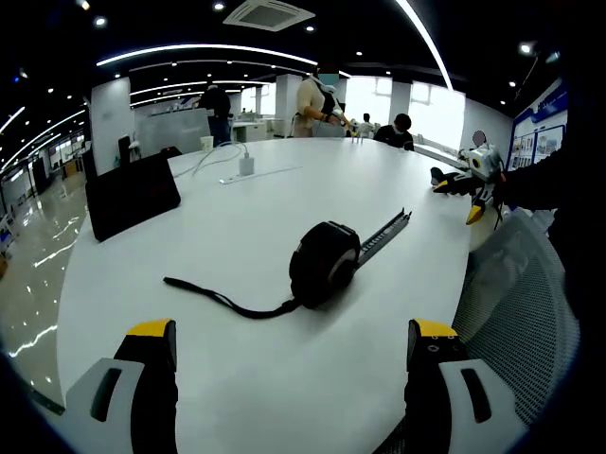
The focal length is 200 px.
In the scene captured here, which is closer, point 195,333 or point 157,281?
point 195,333

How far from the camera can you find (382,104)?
14.561 feet

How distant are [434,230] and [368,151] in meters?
0.95

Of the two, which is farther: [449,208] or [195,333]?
[449,208]

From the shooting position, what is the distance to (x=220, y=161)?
0.77 m

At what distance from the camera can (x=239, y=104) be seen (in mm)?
5558

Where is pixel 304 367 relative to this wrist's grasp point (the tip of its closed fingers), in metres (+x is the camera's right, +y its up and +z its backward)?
(0.002, -0.072, -0.045)

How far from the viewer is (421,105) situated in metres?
3.67

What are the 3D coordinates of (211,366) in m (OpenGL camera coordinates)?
(-0.084, -0.131, -0.148)

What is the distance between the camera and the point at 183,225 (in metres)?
0.35

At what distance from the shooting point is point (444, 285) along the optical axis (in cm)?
25.1

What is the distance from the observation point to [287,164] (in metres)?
0.74

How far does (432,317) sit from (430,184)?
0.71 metres

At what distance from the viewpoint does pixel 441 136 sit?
3.63 metres

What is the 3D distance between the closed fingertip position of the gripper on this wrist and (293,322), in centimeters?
9.7

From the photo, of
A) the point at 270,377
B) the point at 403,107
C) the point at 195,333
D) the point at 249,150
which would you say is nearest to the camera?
the point at 270,377

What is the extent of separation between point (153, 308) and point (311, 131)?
1.76m

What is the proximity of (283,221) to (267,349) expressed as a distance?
25.0 centimetres

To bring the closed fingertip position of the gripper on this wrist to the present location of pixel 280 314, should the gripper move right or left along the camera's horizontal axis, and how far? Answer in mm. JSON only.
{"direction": "left", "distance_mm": 23}

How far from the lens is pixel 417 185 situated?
663 mm

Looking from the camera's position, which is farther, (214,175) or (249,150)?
(249,150)

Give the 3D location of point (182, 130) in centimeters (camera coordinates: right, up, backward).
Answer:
(-70.5, 61.0, -95.6)

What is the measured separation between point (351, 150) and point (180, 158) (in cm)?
97.3

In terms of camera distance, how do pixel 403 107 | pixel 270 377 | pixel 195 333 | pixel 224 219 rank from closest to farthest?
pixel 270 377, pixel 195 333, pixel 224 219, pixel 403 107

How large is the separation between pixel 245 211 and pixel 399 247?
31.2 cm

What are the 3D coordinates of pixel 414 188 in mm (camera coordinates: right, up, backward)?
(420, 156, -631)

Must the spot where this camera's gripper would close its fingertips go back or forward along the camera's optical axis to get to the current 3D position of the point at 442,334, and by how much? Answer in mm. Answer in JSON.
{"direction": "back", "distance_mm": 40}
